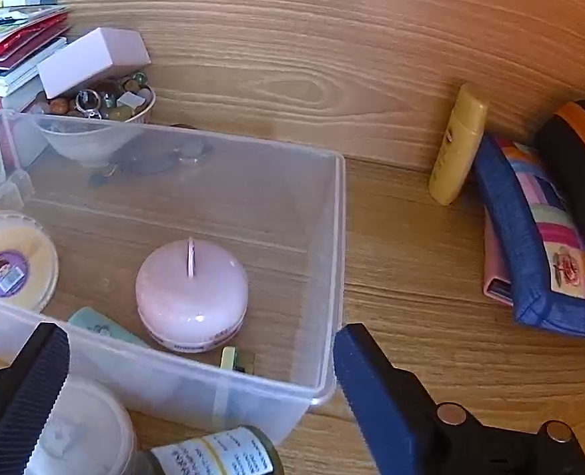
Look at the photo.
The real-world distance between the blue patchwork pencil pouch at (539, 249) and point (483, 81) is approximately 16.8 cm.
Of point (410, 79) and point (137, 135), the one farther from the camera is point (410, 79).
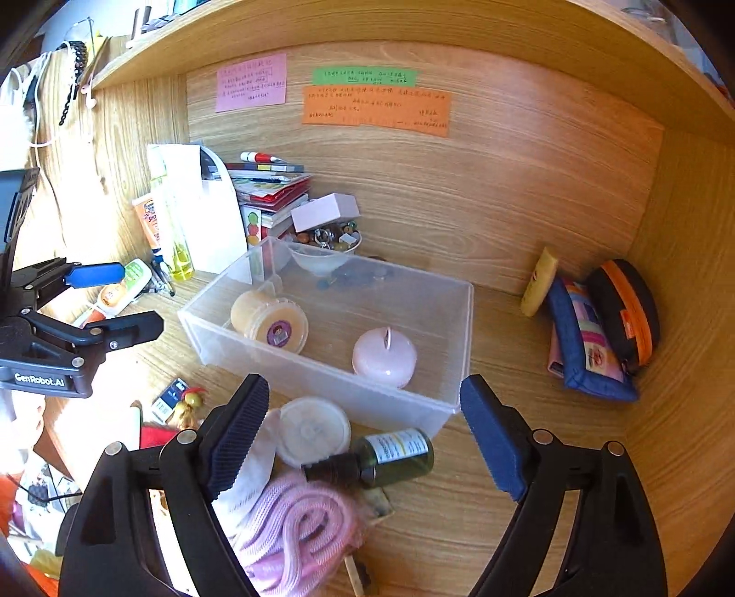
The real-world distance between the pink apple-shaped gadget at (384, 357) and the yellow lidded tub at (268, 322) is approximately 10.9 cm.
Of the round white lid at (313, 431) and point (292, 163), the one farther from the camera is point (292, 163).
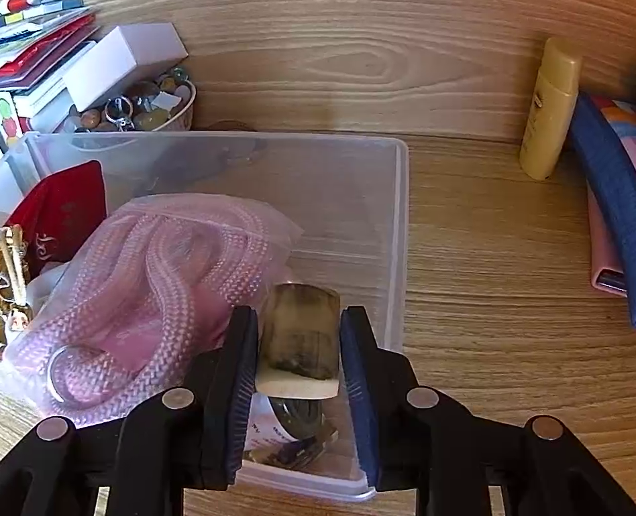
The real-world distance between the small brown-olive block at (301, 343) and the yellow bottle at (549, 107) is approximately 23.3 cm.
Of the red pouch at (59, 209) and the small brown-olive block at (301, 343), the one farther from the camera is the red pouch.
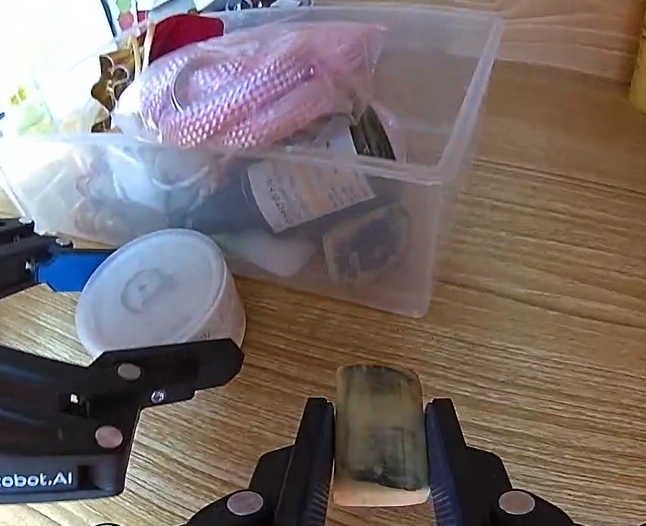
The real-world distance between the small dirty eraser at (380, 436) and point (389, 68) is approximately 22.6 cm.
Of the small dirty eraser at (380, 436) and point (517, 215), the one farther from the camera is point (517, 215).
